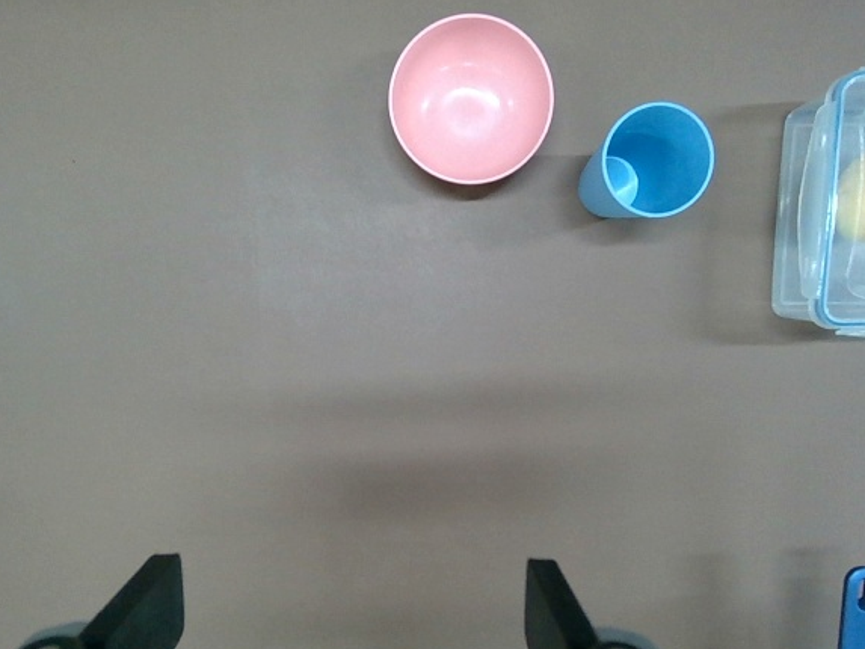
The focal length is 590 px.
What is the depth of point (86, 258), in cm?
54.1
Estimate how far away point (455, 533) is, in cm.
56.5
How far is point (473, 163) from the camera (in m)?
0.510
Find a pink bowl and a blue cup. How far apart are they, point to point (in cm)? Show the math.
Pink bowl: pixel (473, 91), depth ≈ 50.8 cm
Blue cup: pixel (651, 168), depth ≈ 49.9 cm
Gap across the image ≈ 16.7 cm
Depth gap = 50.8 - 49.9 = 0.9 cm
Distance = √(gap across the image² + depth gap²) = √(16.7² + 0.9²) = 16.7 cm
